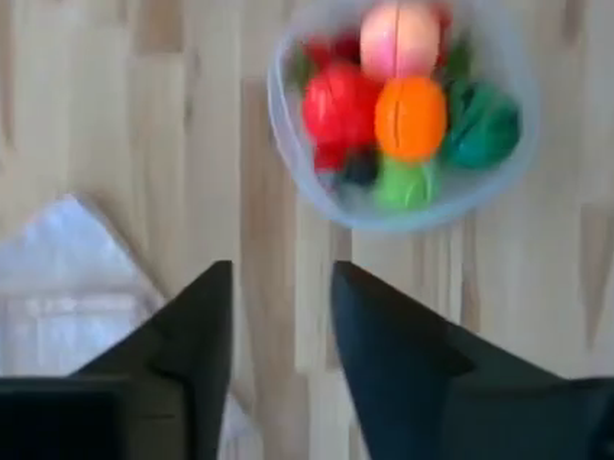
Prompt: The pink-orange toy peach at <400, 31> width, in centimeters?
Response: Approximately 5.1 centimeters.

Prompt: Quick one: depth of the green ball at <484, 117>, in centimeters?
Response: Approximately 30.1 centimeters.

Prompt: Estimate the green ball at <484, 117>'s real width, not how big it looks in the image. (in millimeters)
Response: Approximately 48 millimeters.

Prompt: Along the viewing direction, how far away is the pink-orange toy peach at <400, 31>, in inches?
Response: Approximately 11.8 inches.

